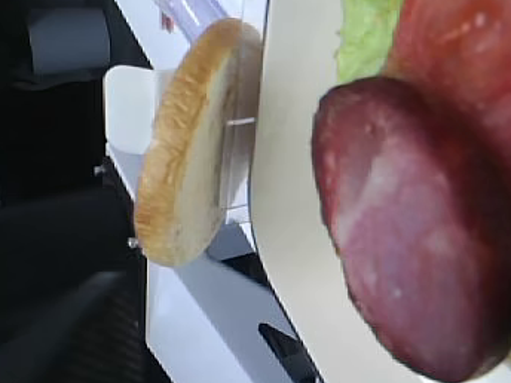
(1) Which way, and how far, should the hand shift sideways to be centered on the glossy red tomato slice @ x=510, y=33? A rough figure will do.
Solution: Lining my fingers up with the glossy red tomato slice @ x=510, y=33 takes a sideways move of 3 cm right.
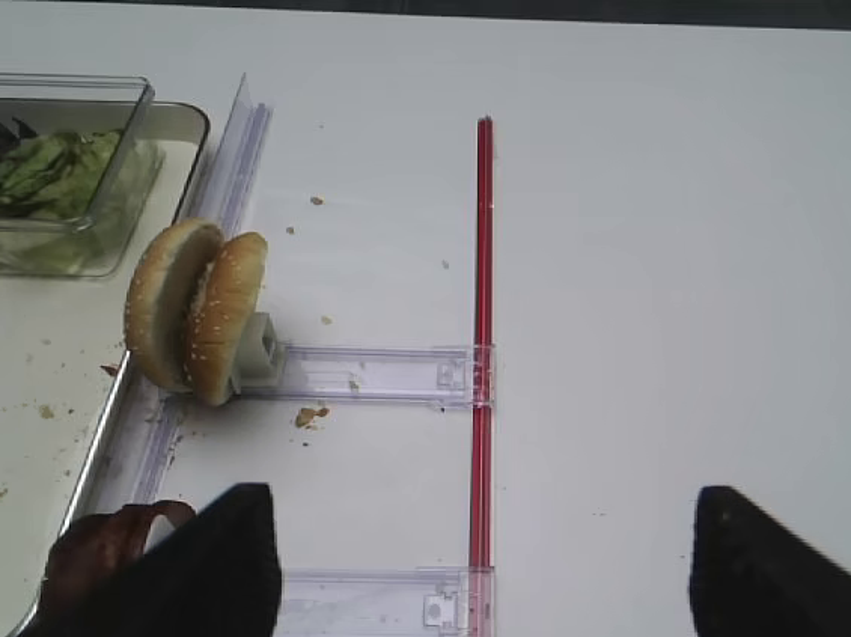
(2) Which way, and how far, should the hand shift sideways to be centered on the tray @ x=57, y=357? A rough figure will do.
Solution: Lining my fingers up with the tray @ x=57, y=357 takes a sideways move of 23 cm left.
